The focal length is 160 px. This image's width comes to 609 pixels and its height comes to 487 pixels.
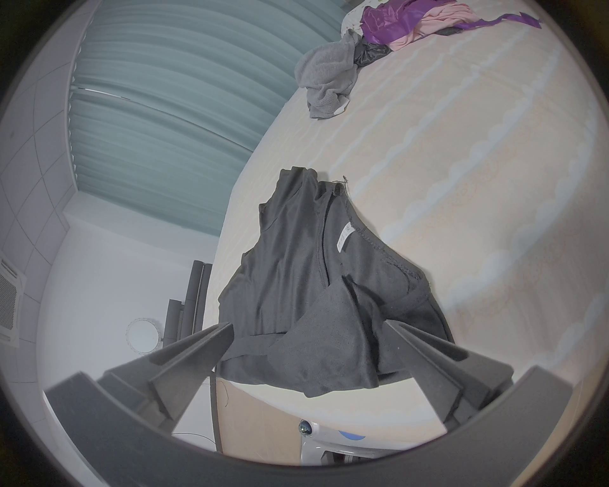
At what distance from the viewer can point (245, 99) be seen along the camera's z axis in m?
1.044

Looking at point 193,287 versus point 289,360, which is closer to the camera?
point 289,360

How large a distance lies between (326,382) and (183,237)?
108.36 inches

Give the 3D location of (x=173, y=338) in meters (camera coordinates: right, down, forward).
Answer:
(-1.609, 1.170, 1.520)

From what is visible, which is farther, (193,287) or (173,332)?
(193,287)

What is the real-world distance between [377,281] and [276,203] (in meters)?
0.296

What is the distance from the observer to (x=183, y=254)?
6.792 ft

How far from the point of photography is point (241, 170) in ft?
5.234

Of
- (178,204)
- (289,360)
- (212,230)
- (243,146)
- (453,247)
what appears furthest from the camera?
(212,230)

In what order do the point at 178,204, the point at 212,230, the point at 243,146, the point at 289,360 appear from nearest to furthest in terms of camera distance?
the point at 289,360, the point at 243,146, the point at 178,204, the point at 212,230

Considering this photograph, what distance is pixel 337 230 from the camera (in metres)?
0.197

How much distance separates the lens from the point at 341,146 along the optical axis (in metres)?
0.246

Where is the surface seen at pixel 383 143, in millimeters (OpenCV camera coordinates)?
(102, -128, 177)

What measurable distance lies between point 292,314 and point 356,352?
114 mm

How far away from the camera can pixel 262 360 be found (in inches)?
8.93

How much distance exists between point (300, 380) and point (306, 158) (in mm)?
382

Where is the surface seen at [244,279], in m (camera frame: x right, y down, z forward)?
(-0.149, 0.090, 0.395)

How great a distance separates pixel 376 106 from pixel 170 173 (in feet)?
6.996

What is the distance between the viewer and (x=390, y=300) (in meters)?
0.120

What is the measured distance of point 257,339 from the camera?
10.01 inches

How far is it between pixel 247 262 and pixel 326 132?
0.346 meters

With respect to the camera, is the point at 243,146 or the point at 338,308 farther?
the point at 243,146

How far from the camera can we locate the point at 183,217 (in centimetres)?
202.8
